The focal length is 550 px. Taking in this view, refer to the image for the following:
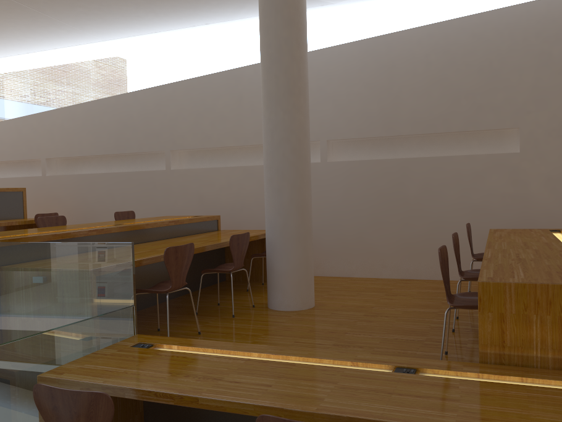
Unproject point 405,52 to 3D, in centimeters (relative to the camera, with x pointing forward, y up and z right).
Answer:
(617, 178, 140)

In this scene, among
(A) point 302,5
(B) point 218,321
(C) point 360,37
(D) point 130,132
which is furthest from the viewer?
(D) point 130,132

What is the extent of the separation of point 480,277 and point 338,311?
7.26 ft

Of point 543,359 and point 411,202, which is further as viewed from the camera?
point 411,202

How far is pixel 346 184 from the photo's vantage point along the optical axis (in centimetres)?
650

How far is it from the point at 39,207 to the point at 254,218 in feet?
11.7

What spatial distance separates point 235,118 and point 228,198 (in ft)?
3.37

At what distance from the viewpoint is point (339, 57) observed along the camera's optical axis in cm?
646

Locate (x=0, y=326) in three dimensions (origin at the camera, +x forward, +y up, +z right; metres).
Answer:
(3.55, -0.75, -1.82)

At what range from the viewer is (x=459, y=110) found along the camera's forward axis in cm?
599

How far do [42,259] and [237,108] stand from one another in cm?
402

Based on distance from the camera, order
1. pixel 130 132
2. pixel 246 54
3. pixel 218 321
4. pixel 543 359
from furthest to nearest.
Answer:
pixel 130 132, pixel 246 54, pixel 218 321, pixel 543 359

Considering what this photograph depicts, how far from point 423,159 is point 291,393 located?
4431 millimetres

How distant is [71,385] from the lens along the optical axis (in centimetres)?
246

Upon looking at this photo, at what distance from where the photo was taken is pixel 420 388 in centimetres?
224

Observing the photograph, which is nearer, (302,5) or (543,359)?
(543,359)

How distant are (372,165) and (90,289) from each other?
3.90 m

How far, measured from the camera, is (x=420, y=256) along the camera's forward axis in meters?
6.21

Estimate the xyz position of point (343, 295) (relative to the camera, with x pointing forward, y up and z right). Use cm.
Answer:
(541, -84, 62)

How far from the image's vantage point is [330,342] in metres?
3.77

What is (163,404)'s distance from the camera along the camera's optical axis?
3150 mm

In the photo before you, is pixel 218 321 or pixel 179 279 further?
pixel 218 321

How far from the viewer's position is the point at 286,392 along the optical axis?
2.23 m
